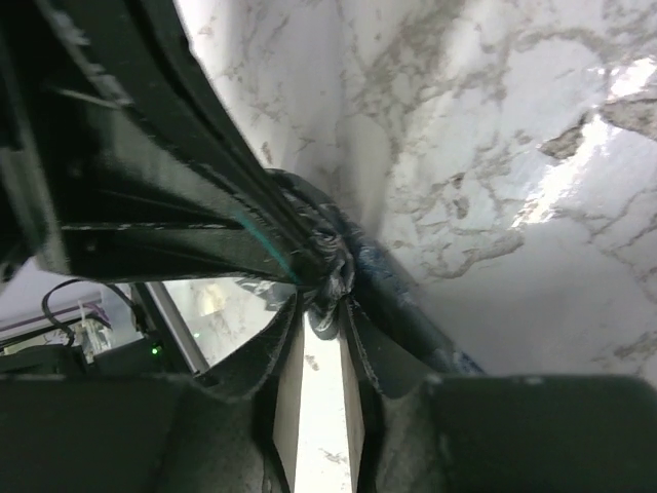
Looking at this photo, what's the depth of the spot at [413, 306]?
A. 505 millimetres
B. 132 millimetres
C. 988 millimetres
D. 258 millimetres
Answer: B
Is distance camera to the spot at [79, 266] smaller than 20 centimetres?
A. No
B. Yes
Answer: B
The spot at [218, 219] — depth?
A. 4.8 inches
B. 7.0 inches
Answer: A
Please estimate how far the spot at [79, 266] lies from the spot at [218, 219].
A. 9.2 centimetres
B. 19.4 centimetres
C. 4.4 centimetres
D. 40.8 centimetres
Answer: C
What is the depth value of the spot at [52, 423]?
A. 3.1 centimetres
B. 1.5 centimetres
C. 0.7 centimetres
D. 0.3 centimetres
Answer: A
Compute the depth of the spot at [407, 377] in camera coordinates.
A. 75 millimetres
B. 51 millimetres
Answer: A
